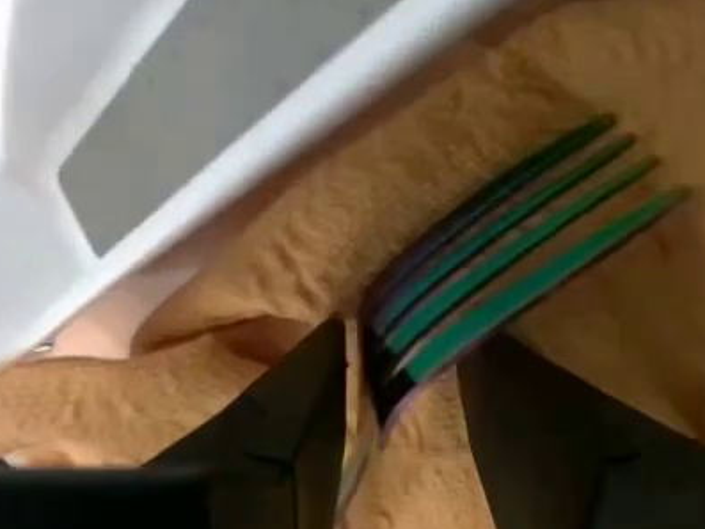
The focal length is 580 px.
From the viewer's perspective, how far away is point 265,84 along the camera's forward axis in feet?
0.411

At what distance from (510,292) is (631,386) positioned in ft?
0.088

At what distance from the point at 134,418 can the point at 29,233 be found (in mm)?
84

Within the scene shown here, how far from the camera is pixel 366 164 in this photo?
0.100 metres

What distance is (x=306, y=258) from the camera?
0.352 feet

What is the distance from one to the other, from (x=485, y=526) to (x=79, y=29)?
0.162 m

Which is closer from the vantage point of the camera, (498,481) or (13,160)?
(498,481)

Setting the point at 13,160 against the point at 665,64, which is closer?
the point at 665,64

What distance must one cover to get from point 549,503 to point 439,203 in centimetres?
5.0

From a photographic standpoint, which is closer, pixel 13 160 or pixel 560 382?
pixel 560 382

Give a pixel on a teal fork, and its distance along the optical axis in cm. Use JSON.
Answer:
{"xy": [535, 231], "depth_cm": 9.1}

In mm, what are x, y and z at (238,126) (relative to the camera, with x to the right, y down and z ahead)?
(-27, -32, 133)

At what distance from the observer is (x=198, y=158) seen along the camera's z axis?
14.4cm

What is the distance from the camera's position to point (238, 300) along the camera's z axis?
11.4 cm

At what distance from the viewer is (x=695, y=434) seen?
9.4 cm

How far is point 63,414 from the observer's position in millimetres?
123

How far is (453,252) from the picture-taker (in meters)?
0.098

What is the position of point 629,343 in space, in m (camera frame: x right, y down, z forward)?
(0.046, 0.013, 0.095)
